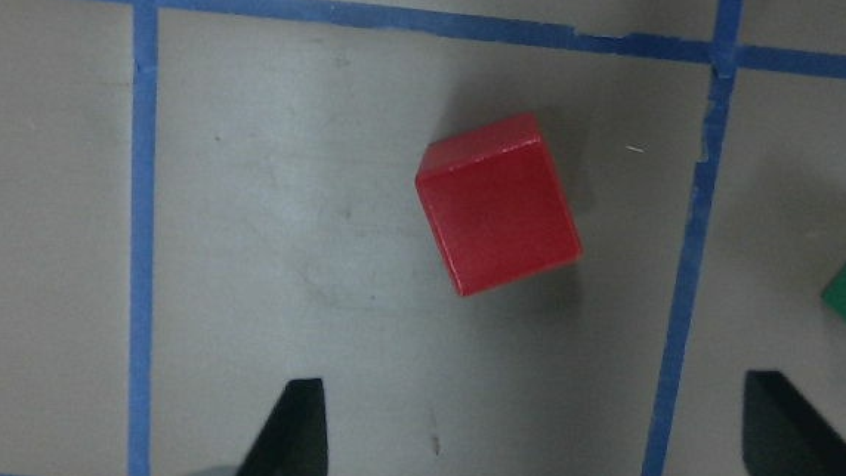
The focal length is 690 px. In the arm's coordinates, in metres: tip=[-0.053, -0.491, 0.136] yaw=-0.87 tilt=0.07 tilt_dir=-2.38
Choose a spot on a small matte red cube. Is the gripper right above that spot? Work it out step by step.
Small matte red cube: pixel (490, 189)
Going straight down, the gripper lands at: (511, 263)
Gap right in the picture ~ -0.007 m
Gap up in the picture ~ 0.028 m
Picture right, in the arm's axes = (cos(yaw), sin(yaw)) = (cos(-0.87), sin(-0.87)) = (0.645, -0.764)
Picture up, in the arm's axes = (-sin(yaw), cos(yaw)) = (0.764, 0.645)
Move = gap right * picture right + gap up * picture up = -0.007 * (0.645, -0.764) + 0.028 * (0.764, 0.645) = (0.017, 0.023) m
Goal = tip + move = (-0.053, -0.491) + (0.017, 0.023) = (-0.036, -0.468) m
Length of the move = sqrt(0.017**2 + 0.023**2) = 0.029 m
Lined up (within 0.02 m)? 0.029 >= 0.02, so no
